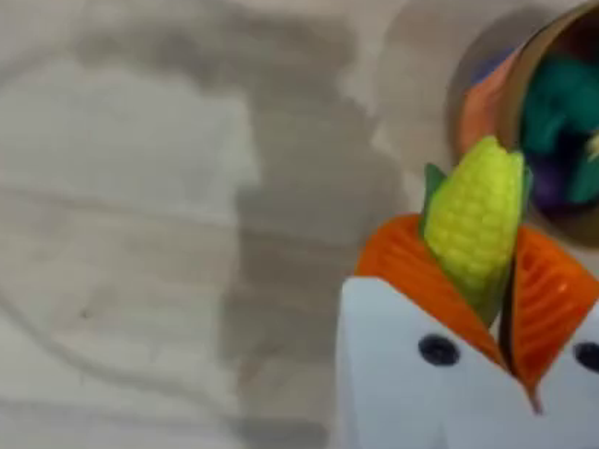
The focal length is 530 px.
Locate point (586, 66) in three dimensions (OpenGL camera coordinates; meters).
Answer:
(0.183, 0.101, -0.331)

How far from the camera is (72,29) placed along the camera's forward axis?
0.341 meters

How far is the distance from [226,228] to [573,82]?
0.244 meters

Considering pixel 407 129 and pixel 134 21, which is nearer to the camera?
pixel 134 21

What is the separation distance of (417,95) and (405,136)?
0.099ft

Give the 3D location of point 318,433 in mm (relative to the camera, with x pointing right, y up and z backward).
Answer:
(14, -156, -393)

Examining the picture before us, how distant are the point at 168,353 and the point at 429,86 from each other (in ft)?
0.867

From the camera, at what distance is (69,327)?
357mm

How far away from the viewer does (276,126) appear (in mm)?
368

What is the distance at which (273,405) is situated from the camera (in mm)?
386

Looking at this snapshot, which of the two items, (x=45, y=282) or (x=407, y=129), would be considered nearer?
(x=45, y=282)

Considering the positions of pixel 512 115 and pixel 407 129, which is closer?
pixel 512 115

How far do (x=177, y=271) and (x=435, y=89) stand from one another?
224 mm

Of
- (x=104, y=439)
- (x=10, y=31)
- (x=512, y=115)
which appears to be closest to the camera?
(x=512, y=115)

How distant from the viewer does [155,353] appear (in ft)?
1.208

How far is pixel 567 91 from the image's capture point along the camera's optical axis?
32.7cm

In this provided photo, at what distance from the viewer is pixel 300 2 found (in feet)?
1.184

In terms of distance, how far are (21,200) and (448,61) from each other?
0.304 m

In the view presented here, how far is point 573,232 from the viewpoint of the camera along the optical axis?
1.142 ft

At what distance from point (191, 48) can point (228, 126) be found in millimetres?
54

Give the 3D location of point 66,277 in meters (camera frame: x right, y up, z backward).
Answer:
(-0.152, -0.035, -0.354)

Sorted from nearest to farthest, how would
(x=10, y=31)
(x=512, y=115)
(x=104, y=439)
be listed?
1. (x=512, y=115)
2. (x=10, y=31)
3. (x=104, y=439)

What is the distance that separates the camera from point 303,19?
0.363m
